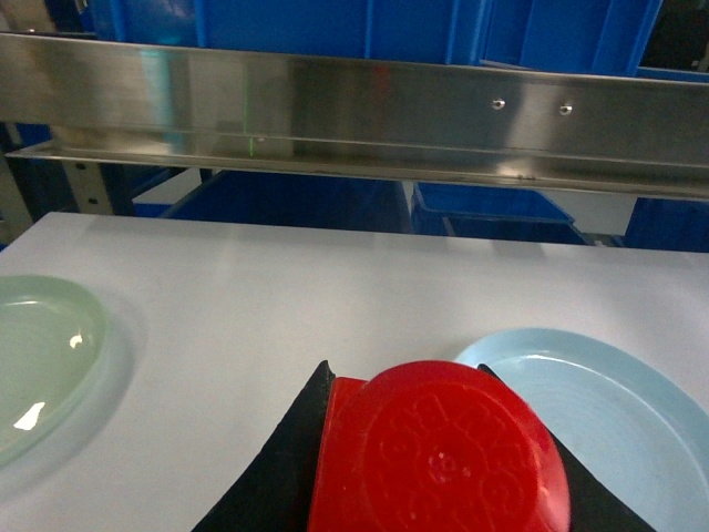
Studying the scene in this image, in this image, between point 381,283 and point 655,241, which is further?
point 655,241

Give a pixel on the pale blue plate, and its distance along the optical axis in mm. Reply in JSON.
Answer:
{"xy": [626, 411], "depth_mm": 310}

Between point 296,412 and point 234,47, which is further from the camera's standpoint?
point 234,47

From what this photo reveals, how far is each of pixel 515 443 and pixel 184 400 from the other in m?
0.284

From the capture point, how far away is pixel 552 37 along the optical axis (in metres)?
0.766

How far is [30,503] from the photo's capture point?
0.798ft

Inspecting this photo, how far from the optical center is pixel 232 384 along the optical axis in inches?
12.42

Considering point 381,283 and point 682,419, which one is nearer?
point 682,419

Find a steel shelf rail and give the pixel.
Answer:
(355, 111)

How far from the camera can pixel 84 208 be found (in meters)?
0.586

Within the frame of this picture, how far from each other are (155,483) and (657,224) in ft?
3.187

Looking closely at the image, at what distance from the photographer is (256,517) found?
0.058 m

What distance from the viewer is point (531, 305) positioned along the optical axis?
40.7 centimetres

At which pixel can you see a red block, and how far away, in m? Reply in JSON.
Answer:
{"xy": [438, 454], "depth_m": 0.062}

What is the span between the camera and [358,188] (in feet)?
3.053

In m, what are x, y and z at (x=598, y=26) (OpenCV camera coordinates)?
(0.402, -0.426, 0.749)

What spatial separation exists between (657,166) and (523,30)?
0.487 meters

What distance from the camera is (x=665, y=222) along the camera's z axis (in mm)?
855

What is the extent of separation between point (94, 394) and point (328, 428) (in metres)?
0.291

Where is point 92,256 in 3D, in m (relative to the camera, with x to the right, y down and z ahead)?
(-0.257, -0.018, 0.419)
